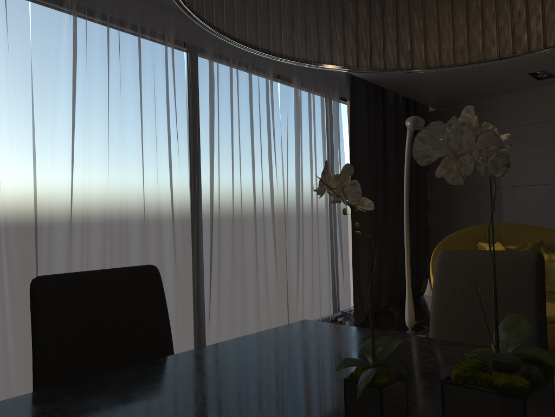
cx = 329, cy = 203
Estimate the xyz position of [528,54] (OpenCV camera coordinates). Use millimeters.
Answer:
(409, -307, 981)

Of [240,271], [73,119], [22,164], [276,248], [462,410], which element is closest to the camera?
[462,410]

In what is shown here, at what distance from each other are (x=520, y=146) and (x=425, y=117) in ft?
4.55

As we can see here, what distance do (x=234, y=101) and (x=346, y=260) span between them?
2219 mm

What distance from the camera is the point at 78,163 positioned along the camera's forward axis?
2944mm

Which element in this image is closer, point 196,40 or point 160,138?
point 160,138

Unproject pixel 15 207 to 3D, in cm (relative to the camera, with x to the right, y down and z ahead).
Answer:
(-173, 2, 262)

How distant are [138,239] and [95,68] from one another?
1144 mm

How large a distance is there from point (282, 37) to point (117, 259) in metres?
2.68

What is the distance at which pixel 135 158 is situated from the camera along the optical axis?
323 cm

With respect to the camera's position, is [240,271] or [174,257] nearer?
[174,257]

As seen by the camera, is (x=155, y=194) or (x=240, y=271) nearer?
(x=155, y=194)

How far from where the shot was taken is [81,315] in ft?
4.29

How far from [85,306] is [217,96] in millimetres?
2814

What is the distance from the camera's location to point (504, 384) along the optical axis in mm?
565

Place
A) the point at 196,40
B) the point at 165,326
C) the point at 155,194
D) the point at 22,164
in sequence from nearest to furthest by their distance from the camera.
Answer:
the point at 165,326, the point at 22,164, the point at 155,194, the point at 196,40

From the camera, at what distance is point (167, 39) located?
347 cm

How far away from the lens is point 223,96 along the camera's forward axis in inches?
156

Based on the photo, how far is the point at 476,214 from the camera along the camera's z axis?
19.5 ft

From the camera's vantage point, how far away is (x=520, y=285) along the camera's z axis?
150cm

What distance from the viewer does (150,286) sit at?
148 cm

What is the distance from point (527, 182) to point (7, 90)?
4.97 m

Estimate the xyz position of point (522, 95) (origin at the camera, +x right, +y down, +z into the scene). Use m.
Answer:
(2.23, -1.25, 5.51)
